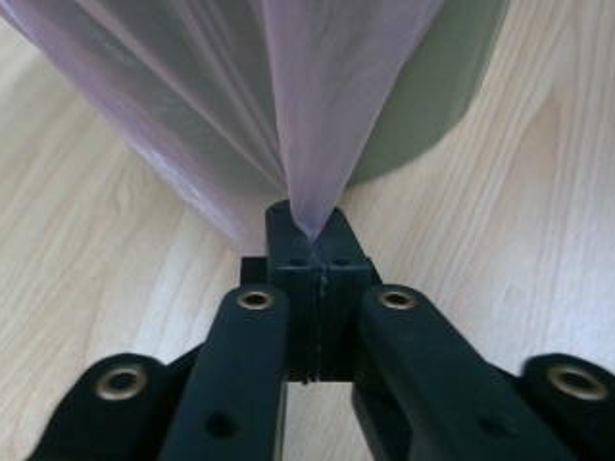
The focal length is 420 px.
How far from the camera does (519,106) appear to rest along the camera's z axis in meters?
0.173

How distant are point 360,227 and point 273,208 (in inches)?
1.78

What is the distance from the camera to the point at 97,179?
19.3 cm

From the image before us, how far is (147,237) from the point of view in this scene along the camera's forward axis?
16.9 centimetres

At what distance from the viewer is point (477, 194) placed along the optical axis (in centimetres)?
15.6

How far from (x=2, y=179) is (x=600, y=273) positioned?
10.41 inches

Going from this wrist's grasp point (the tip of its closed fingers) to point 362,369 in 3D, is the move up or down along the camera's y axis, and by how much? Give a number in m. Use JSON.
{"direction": "down", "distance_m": 0.020}

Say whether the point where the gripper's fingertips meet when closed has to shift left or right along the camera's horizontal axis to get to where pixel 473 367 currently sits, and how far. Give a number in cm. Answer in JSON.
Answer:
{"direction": "right", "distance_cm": 2.5}

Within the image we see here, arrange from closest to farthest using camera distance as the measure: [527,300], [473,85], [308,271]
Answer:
[308,271]
[527,300]
[473,85]

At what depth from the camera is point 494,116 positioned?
17.3 centimetres

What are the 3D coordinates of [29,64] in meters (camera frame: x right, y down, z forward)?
(-0.190, -0.114, 0.267)

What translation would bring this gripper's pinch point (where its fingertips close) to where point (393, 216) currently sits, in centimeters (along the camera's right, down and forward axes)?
(3.2, -1.3, 4.2)

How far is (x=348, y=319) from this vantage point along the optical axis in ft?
0.283

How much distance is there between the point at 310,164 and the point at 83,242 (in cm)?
12.6

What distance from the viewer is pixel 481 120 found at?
6.82 inches

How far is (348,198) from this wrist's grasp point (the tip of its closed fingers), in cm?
5.6

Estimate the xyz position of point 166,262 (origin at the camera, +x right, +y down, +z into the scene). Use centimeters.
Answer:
(-5.6, 1.3, 16.1)

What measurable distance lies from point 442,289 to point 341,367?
0.208ft

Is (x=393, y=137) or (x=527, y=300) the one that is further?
(x=393, y=137)

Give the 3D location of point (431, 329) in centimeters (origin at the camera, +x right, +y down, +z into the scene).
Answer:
(2.0, 1.6, 7.0)

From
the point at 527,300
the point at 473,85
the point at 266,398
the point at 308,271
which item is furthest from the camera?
the point at 473,85

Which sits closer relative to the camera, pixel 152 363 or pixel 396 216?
pixel 152 363

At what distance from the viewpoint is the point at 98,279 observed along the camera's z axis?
16.2 centimetres

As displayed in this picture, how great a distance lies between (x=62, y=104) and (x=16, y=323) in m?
0.138

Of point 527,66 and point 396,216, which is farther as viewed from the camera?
point 527,66

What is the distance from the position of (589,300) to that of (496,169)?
5.4 centimetres

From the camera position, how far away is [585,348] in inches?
4.89
